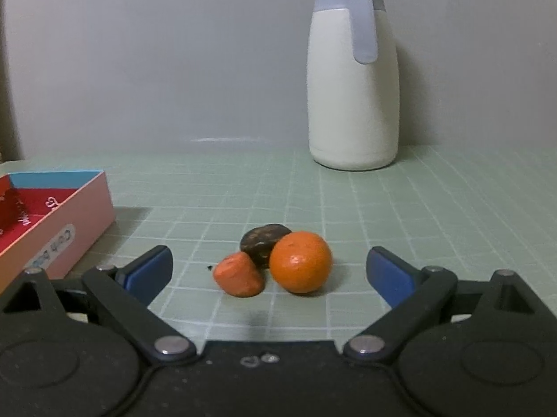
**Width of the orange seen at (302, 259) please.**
4.1 centimeters

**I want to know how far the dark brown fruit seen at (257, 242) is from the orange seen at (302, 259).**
4.8 centimeters

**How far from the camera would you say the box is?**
33.0 centimeters

